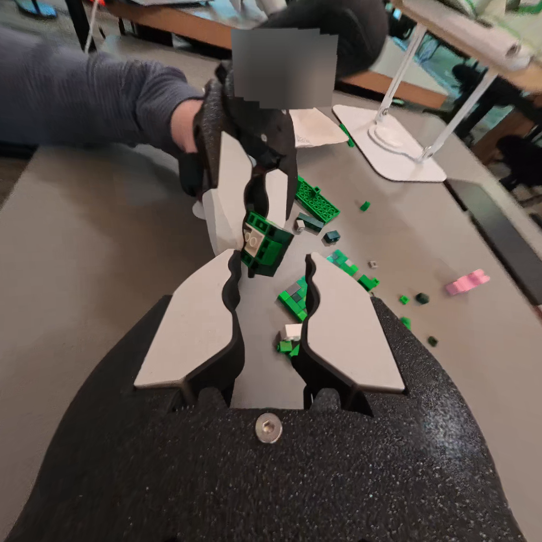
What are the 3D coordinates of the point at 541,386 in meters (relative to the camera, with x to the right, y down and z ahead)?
(0.285, 0.122, 0.240)

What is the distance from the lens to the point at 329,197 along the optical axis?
311 millimetres

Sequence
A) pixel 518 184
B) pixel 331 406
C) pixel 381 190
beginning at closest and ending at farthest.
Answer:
pixel 331 406 < pixel 381 190 < pixel 518 184

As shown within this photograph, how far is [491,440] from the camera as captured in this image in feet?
0.645

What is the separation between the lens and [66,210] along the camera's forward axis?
204 mm

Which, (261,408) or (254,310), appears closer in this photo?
(261,408)

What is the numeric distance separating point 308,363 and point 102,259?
19.7cm

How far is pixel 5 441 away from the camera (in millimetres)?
125

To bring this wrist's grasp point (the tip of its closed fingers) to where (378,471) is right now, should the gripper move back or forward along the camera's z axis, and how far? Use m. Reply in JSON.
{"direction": "back", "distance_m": 0.100}

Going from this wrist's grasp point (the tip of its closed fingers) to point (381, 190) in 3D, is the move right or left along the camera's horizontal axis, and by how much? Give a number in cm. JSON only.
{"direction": "right", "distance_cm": 17.1}

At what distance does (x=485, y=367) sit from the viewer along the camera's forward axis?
23.4 cm

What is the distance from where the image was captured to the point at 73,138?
231 millimetres

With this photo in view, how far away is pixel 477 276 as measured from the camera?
267 mm

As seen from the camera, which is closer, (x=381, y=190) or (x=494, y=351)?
(x=494, y=351)

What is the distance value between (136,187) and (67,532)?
0.262 meters

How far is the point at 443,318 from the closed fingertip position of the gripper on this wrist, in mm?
230

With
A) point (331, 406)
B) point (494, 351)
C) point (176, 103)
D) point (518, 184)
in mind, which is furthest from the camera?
point (518, 184)

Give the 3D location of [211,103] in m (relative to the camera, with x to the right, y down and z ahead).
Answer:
(-0.037, -0.106, 0.144)

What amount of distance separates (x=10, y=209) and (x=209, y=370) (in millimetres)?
251

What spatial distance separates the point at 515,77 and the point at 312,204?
28.1 cm

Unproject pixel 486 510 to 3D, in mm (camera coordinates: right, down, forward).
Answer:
(40, 44, 42)

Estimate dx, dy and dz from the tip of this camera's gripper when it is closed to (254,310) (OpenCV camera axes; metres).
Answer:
(-0.014, 0.045, 0.058)

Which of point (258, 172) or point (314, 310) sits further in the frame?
point (258, 172)

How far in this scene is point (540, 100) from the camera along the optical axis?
1339mm

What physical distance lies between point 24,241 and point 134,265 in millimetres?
83

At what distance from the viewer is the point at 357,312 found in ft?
0.279

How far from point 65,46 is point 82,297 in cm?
23.1
